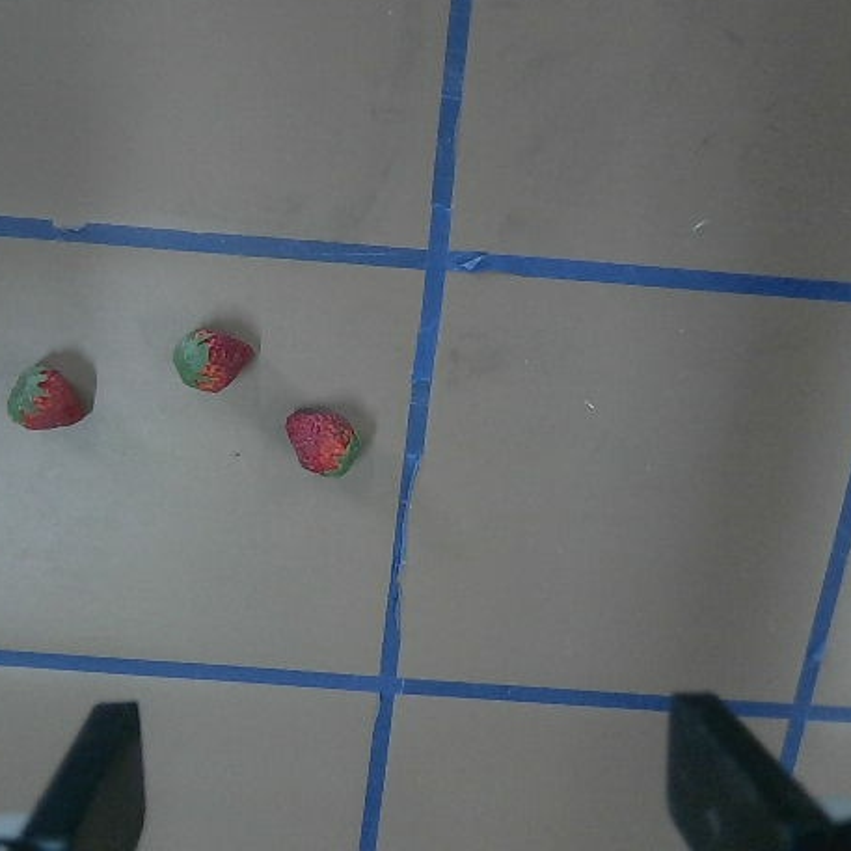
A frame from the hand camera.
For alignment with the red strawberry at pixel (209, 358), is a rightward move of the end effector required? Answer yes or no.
no
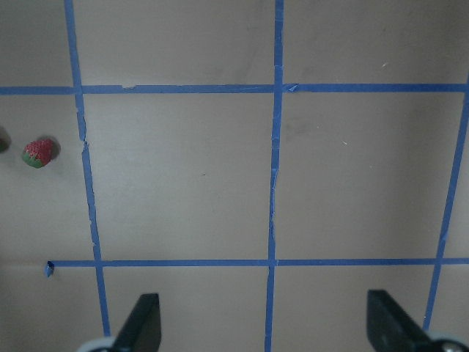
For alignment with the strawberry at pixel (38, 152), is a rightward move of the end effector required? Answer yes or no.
no
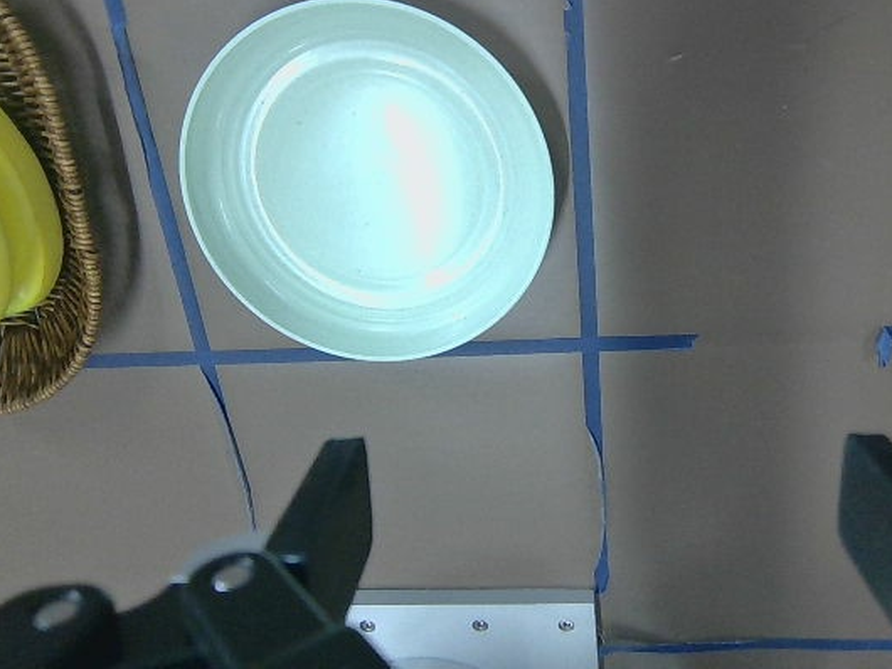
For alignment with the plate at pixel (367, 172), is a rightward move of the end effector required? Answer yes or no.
no
